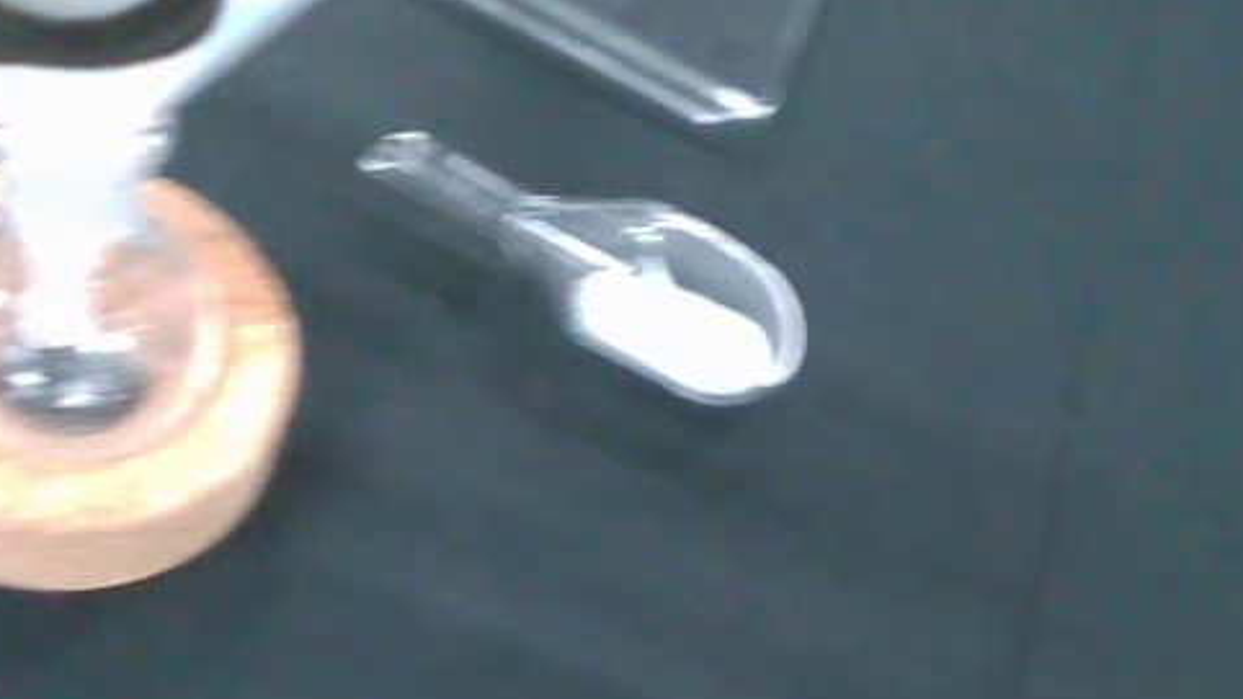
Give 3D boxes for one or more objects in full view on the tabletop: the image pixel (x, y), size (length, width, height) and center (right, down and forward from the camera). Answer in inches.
1. clear plastic scoop: [658, 292]; [4.2, 1.2, 0.9]; [-0.3, -0.8, 14.5] in

